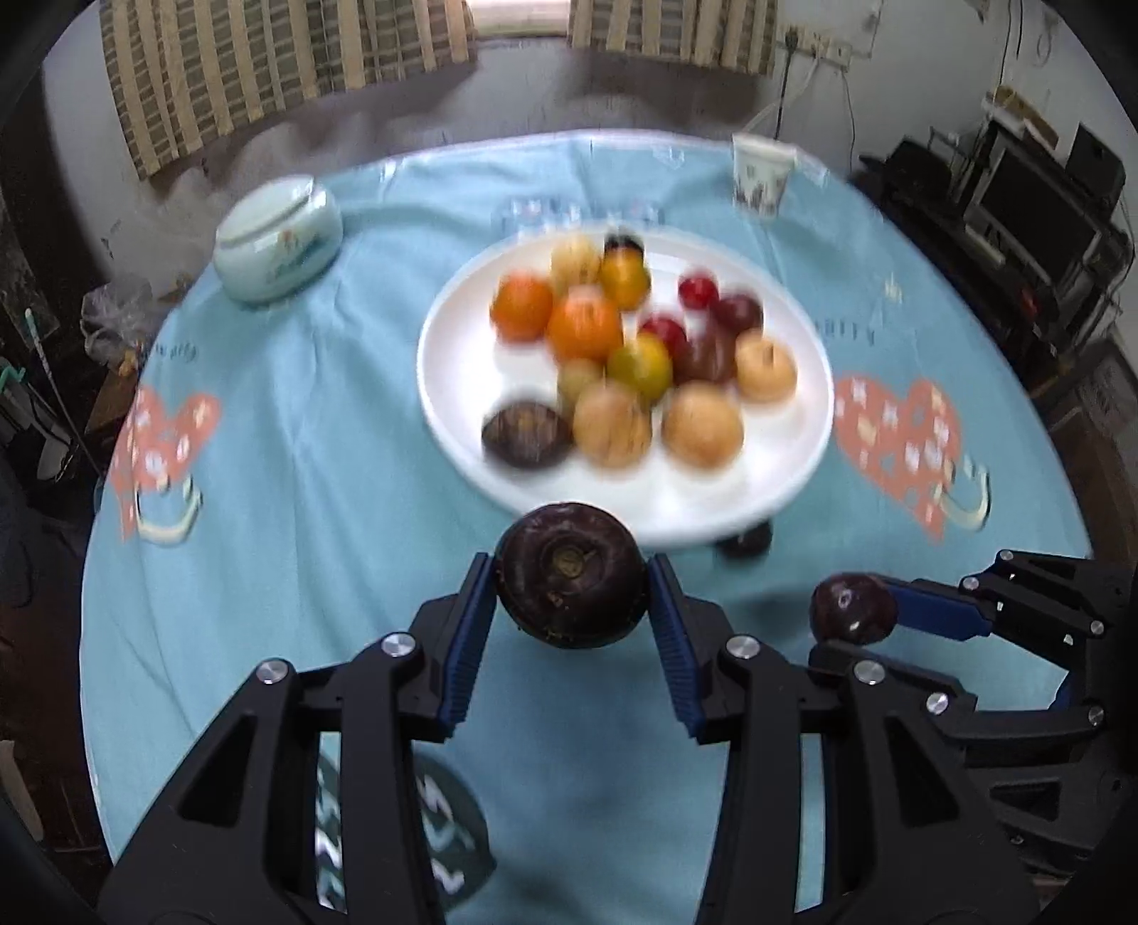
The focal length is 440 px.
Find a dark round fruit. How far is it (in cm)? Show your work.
Location: (570, 573)
Endpoints: (495, 575), (646, 575)
Span in pixels = 646 - 495 = 151 px
True span ≈ 4.1 cm
Depth = focal length * true span / span in pixels = 440 * 4.1 / 151 = 11.9 cm
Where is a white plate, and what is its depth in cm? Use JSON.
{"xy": [468, 373], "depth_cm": 26.0}
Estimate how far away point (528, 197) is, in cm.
39.6
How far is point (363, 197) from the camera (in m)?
0.41
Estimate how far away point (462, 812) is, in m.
0.14
